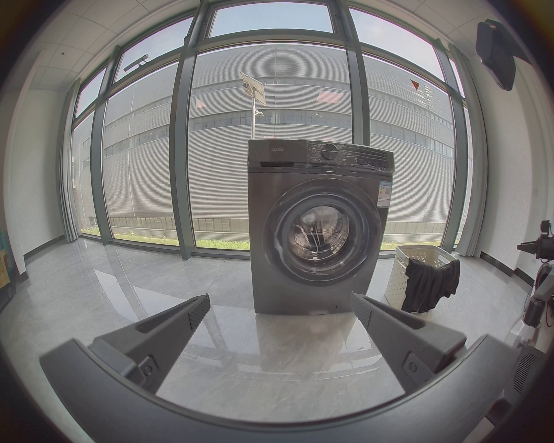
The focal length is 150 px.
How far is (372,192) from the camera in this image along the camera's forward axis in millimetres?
523

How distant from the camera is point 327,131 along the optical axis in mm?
1045

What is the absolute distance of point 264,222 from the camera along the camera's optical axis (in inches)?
22.13

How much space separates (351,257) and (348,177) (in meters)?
0.340

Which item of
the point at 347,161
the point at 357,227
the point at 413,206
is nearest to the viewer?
the point at 347,161

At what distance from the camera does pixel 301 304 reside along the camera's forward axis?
683 millimetres

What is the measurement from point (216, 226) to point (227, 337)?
93.0 cm

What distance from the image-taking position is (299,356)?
0.497 metres

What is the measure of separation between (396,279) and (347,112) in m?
1.275

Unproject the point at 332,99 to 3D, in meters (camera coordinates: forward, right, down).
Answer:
(0.967, 0.454, -0.990)

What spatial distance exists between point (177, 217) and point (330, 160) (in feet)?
3.999

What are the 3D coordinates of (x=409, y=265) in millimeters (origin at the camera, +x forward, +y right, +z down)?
(579, 662, 219)

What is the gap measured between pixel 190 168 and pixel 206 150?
215 mm

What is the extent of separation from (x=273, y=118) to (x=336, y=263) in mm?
1115

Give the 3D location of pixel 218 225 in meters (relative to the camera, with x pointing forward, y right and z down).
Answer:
(1.298, -0.523, 0.036)

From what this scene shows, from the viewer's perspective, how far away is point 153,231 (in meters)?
1.342

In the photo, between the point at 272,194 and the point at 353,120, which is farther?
the point at 353,120

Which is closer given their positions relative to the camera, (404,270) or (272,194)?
(272,194)

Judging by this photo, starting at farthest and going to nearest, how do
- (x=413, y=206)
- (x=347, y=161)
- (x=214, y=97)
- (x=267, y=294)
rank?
1. (x=413, y=206)
2. (x=214, y=97)
3. (x=267, y=294)
4. (x=347, y=161)

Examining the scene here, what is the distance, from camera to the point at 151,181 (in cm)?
119.5

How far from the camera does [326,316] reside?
27.83 inches

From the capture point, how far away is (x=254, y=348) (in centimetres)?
53.6

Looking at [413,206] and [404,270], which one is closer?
[404,270]
